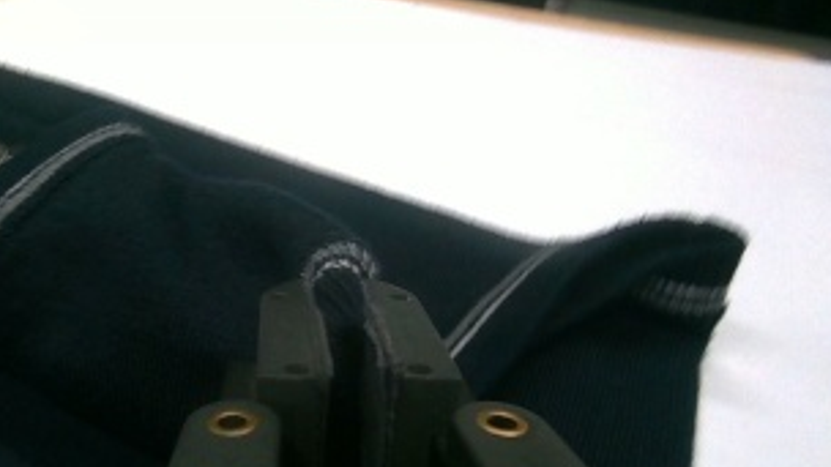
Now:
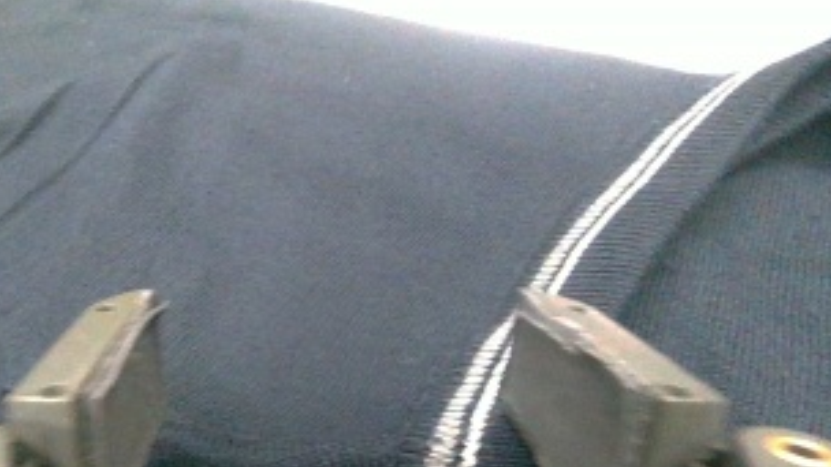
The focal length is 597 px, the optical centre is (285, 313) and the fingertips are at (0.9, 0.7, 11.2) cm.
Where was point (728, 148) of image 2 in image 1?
[539, 310]
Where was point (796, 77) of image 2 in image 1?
[584, 261]
